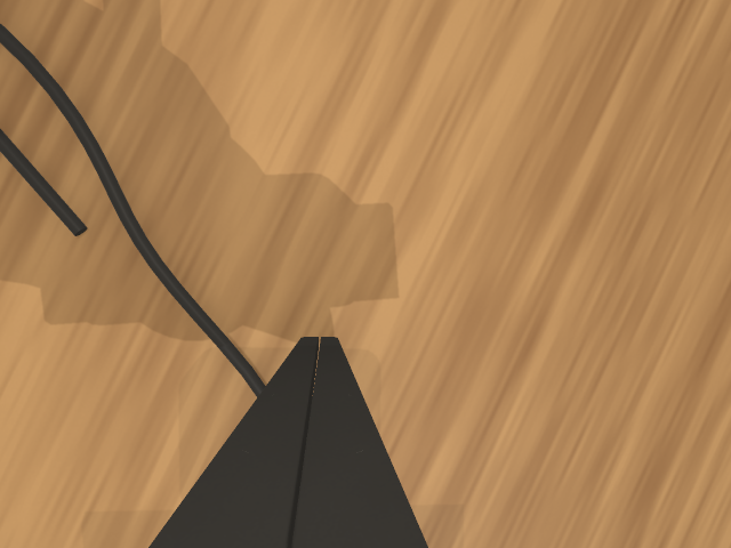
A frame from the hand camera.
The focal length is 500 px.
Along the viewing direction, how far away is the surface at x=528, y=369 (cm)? 16.0 cm
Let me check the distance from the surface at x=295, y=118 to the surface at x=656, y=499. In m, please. 0.173 m
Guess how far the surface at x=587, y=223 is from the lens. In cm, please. 16.0 cm
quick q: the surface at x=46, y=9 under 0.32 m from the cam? Yes
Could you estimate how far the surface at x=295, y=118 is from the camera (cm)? 14.6 cm
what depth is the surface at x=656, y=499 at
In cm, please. 16.8 cm
